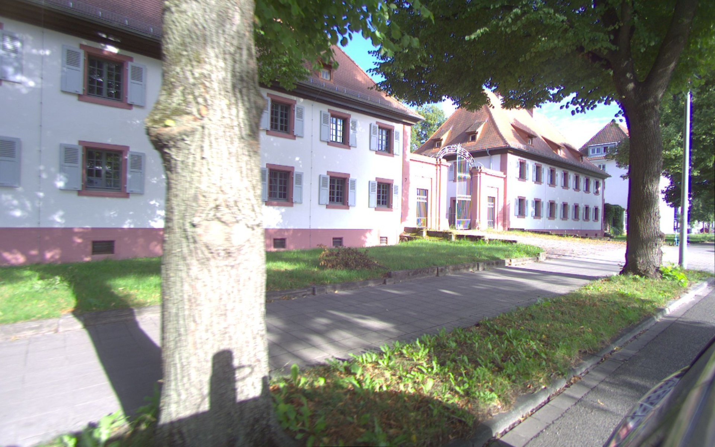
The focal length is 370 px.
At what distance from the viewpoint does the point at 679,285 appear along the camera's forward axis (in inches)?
292

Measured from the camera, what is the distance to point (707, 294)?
7.61 m

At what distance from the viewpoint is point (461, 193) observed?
105ft

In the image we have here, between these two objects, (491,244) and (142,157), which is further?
(491,244)

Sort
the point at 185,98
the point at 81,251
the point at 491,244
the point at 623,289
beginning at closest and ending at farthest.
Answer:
the point at 185,98 < the point at 623,289 < the point at 81,251 < the point at 491,244

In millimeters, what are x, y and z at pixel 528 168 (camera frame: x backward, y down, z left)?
(-30906, -4117, -14697)

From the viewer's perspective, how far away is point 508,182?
1151 inches

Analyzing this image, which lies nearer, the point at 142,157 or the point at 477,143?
the point at 142,157

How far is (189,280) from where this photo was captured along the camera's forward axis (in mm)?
6599

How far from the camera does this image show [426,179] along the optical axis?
23093mm

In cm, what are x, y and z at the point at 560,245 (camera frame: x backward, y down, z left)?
(-1758, 121, -986)

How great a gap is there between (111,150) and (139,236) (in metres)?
2.86

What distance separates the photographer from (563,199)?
3550cm

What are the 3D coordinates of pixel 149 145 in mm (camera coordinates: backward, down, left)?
(-12883, -2487, 7099)

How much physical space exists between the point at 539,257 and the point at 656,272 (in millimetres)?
4321

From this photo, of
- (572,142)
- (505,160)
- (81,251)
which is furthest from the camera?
(572,142)

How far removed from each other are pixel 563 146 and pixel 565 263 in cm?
3069

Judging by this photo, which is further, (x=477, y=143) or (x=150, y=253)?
(x=477, y=143)

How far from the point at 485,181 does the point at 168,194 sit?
21316 mm

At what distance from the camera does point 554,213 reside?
3491 cm

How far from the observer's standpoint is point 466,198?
26.5 metres

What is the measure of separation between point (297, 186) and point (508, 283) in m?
10.8

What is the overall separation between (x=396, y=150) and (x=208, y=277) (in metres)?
15.5
